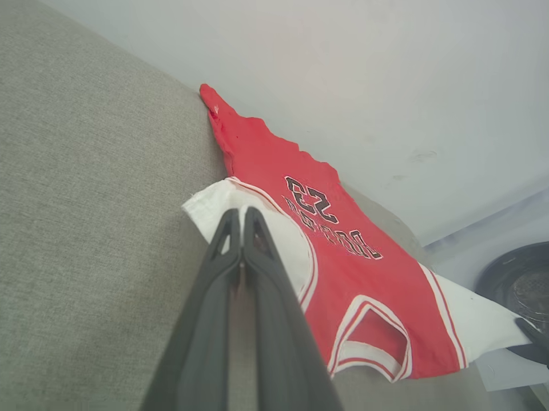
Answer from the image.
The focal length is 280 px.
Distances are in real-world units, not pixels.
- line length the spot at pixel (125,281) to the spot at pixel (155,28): 0.50 meters
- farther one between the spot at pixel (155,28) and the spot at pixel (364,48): the spot at pixel (364,48)
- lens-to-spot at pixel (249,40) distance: 0.55 meters
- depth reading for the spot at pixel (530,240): 1.08 meters
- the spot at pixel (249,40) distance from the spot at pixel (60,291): 0.55 meters
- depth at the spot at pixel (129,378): 0.18 meters
